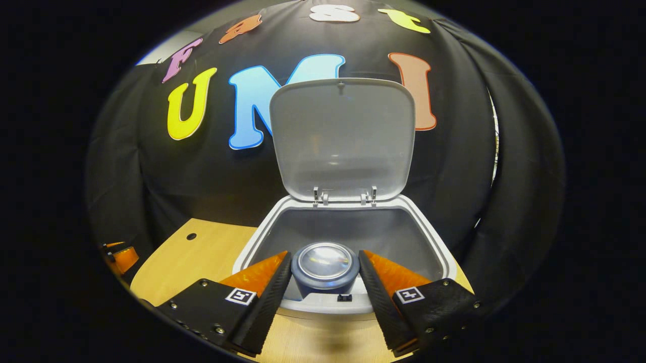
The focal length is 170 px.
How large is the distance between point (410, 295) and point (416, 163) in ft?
1.60

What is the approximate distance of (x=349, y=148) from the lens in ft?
0.69

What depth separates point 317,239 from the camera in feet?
0.98

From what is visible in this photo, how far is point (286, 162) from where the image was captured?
0.740 ft

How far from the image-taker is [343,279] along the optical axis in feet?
0.35

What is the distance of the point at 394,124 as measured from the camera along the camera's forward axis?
182 mm

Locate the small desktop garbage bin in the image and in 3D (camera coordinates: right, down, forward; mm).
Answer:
(429, 247), at (118, 77, 140)

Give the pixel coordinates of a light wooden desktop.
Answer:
(186, 259)

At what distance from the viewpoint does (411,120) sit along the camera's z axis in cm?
17.6

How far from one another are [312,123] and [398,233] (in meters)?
0.24

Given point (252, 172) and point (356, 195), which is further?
point (252, 172)

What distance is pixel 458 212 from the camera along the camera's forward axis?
48.0 centimetres

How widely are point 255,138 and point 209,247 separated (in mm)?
453

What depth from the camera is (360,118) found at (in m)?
0.18

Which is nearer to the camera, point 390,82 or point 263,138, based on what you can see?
point 390,82

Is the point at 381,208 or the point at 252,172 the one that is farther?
the point at 252,172

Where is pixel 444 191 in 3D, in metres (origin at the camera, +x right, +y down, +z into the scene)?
(0.452, 0.021, 0.480)

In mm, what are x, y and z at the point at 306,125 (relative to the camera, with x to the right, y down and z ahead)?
(-23, -90, 194)

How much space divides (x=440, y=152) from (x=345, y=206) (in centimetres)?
43.3
